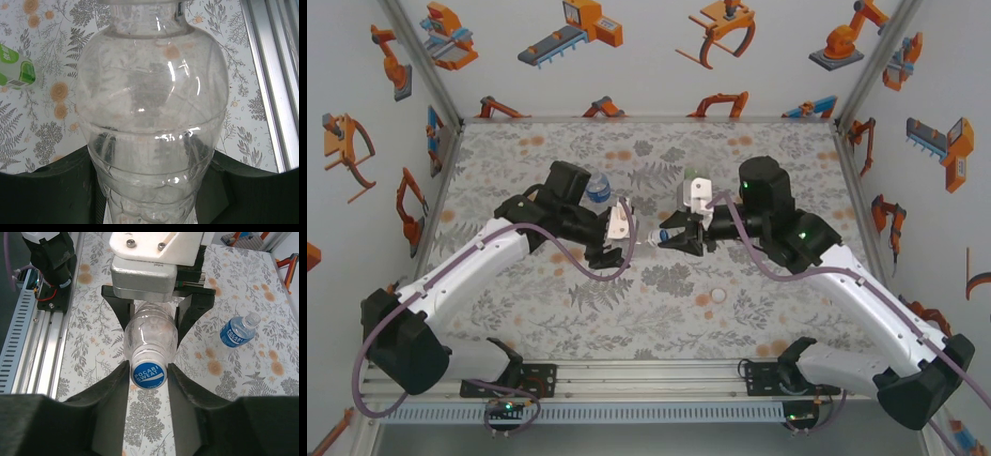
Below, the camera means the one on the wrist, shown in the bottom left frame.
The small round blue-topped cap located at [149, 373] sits 0.7 cm from the gripper's fingertips.
